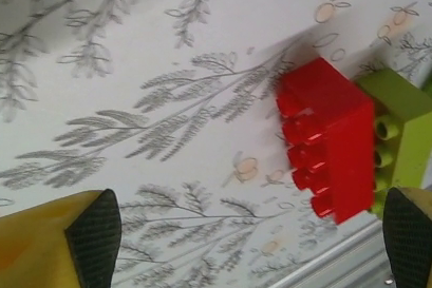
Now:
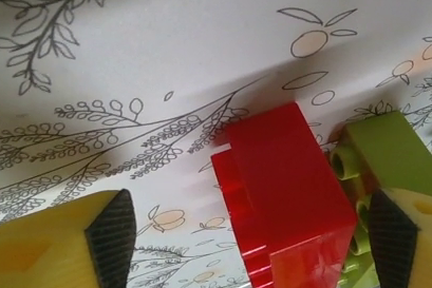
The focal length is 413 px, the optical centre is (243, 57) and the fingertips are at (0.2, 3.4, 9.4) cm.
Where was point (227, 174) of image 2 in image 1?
[292, 107]
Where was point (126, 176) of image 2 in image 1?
[223, 119]
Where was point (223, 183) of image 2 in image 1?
[289, 118]
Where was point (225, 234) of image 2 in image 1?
[284, 192]
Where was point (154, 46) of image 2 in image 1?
[245, 15]
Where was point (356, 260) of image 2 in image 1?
[381, 176]
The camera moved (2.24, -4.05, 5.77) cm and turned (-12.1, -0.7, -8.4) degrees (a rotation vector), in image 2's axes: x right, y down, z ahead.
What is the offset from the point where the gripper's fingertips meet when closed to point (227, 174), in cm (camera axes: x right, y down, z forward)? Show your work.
In image 1: (292, 107)
Lens distortion: small
Without the rotation = (292, 107) rotated by (12.1, 0.7, 8.4) degrees = (295, 27)
Shift in y = 27 − 174 = -147 px
Pixels from centre = 27 − 57 = -30 px
Depth = (focal length × move down − pixels from centre × move ahead) / shift = (413 × (-4.05) − (-30) × 5.77) / (-147) = (-1672.65 − (-173.1)) / (-147) = -1499.55 / (-147) = 10.2 cm
Right of the camera = (x − centre x) × depth / focal length = (227 − 243) × 10.2 / 413 = -0.4 cm
Down from the camera = (y − centre y) × depth / focal length = (174 − 57) × 10.2 / 413 = 2.9 cm
From the fingertips = (right, down, depth) − fingertips = (-0.4, 2.9, 10.2) − (0.2, 3.4, 9.4) = (-0.6, -0.5, 0.8) cm
Between the fingers? maybe
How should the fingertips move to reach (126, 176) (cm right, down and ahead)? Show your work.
In image 1: (223, 119)
Lens distortion: small
Without the rotation = (223, 119) rotated by (12.1, 0.7, 8.4) degrees = (226, 28)
Shift in y = 28 − 176 = -148 px
Pixels from centre = 28 − 57 = -29 px
Depth = (focal length × move down − pixels from centre × move ahead) / shift = (413 × (-4.05) − (-29) × 5.77) / (-148) = (-1672.65 − (-167.33)) / (-148) = -1505.32 / (-148) = 10.2 cm
Right of the camera = (x − centre x) × depth / focal length = (126 − 243) × 10.2 / 413 = -2.9 cm
Down from the camera = (y − centre y) × depth / focal length = (176 − 57) × 10.2 / 413 = 2.9 cm
From the fingertips = (right, down, depth) − fingertips = (-2.9, 2.9, 10.2) − (0.2, 3.4, 9.4) = (-3.1, -0.5, 0.8) cm
Between the fingers? maybe
